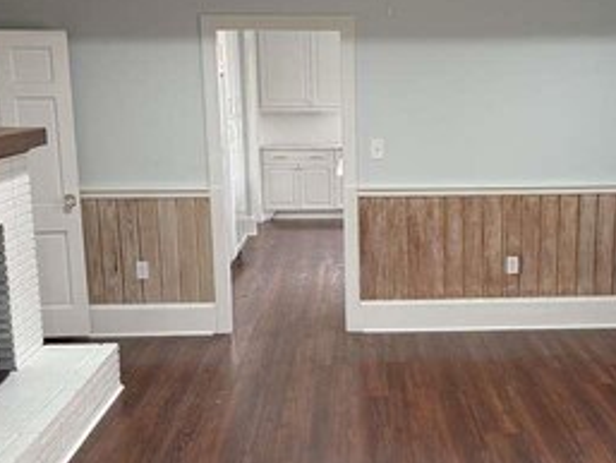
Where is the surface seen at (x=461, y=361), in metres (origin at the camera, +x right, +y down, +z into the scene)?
(0.92, 0.77, 5.80)

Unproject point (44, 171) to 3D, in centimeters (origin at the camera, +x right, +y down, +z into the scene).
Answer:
(-165, -36, 646)

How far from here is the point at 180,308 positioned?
6.56m

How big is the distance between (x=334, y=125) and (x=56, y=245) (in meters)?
5.03

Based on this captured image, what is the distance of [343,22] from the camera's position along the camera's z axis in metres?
6.31

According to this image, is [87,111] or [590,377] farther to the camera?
[87,111]

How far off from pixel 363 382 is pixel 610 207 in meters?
2.21

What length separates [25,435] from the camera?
13.2ft

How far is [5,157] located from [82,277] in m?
2.01

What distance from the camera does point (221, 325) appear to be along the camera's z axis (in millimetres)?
6554

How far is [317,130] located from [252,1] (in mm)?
4772

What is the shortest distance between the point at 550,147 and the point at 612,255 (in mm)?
835

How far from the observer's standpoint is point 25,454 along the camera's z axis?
12.7 feet

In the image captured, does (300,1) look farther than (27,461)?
Yes

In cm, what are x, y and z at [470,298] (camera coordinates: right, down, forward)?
(109, 45, 652)

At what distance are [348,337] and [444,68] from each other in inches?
72.0

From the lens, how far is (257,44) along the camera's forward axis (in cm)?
1068

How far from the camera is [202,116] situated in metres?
6.42

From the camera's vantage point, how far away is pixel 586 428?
15.0 ft

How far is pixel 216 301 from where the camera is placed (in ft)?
21.5

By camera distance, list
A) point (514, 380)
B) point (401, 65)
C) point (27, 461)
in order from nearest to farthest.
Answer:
point (27, 461)
point (514, 380)
point (401, 65)

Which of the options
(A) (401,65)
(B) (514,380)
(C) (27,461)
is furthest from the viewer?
(A) (401,65)
